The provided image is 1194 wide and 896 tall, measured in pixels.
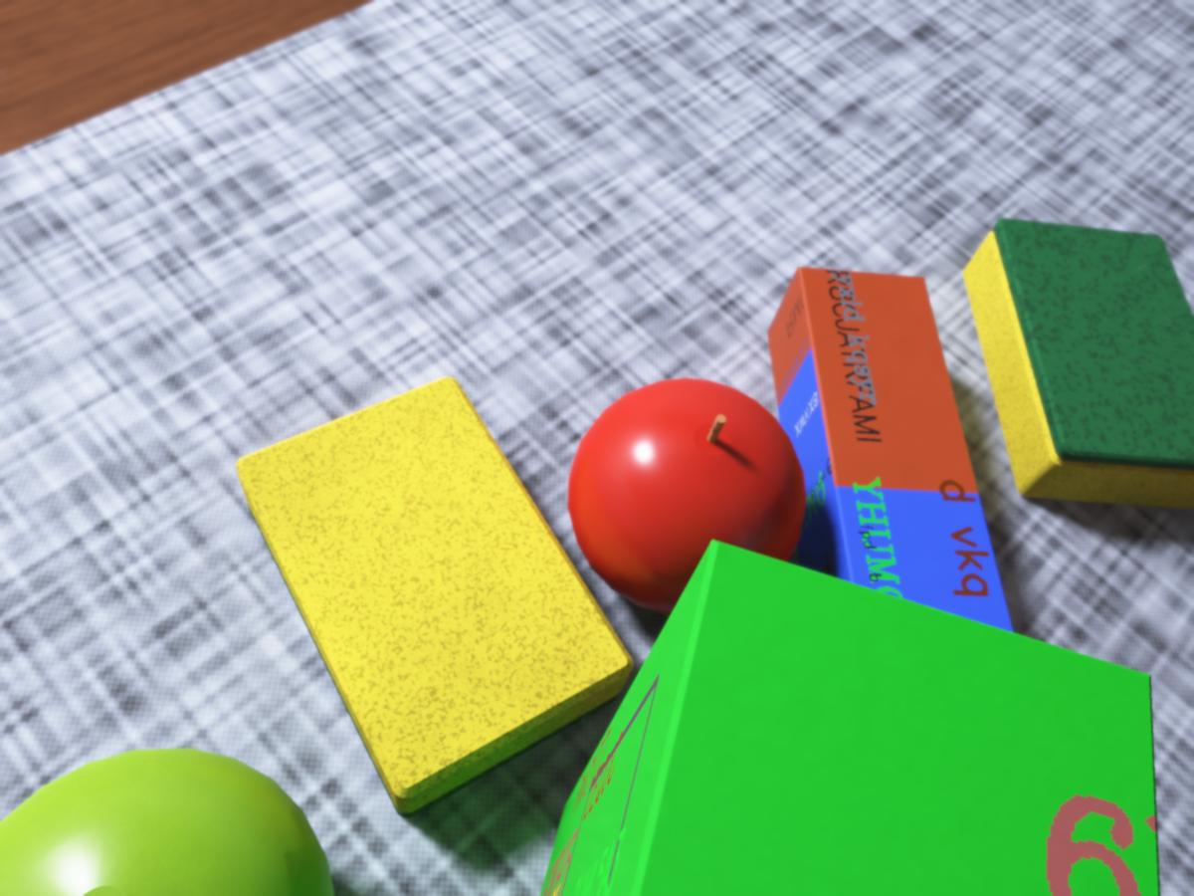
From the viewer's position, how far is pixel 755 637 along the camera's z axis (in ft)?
0.40

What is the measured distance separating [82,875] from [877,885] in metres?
0.15

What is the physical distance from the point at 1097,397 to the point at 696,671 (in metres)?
0.27

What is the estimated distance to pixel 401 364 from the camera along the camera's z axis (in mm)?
338

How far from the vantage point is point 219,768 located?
21.2 cm

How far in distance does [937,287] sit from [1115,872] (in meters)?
0.31

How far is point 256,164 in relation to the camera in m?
0.38

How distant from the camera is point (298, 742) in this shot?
0.27 metres

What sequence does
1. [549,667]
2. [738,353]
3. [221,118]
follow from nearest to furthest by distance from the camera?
[549,667] < [738,353] < [221,118]

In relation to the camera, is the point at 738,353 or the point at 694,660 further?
the point at 738,353

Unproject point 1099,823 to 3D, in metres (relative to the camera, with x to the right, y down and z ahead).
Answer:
(0.059, 0.044, 0.116)

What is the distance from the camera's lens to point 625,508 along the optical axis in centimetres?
26.1

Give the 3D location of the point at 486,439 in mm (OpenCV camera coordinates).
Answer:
(-33, -3, 295)

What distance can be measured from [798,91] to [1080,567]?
240 mm

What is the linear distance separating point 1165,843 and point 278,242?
0.35 meters

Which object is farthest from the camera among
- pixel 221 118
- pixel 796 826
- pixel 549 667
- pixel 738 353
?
pixel 221 118

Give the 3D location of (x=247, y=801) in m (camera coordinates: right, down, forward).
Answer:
(-0.073, 0.073, 0.206)

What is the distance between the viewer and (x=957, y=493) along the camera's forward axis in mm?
297

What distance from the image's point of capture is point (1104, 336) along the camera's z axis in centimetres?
34.8

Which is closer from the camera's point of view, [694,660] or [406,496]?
[694,660]

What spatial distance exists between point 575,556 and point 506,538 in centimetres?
3.7

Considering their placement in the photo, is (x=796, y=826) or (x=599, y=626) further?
(x=599, y=626)

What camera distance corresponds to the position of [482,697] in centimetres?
25.5
